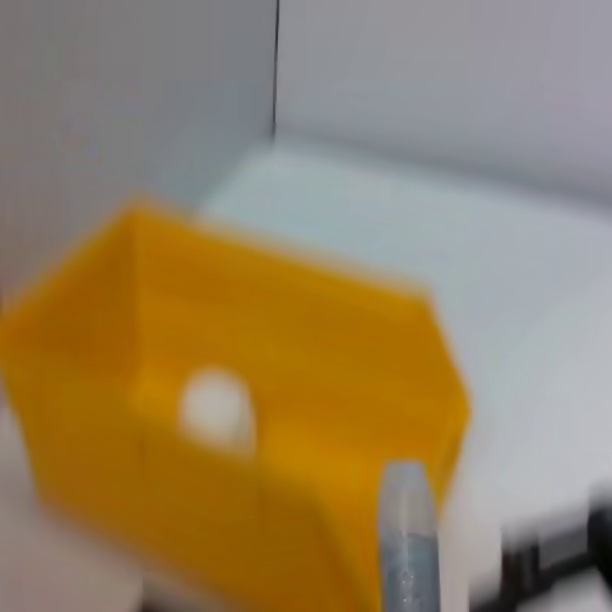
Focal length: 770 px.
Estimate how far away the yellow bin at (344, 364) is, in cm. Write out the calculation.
Actual span ≈ 17.6 cm
Edge pixels: (164, 563), (268, 251)
Span in the image = √((268 − 164)² + (563 − 251)²) = 329 px
Depth = focal length × actual span / span in the image = 770 × 17.6 / 329 = 41.2 cm
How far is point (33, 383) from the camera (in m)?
0.365
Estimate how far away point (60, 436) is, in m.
0.387
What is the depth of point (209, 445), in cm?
32.8
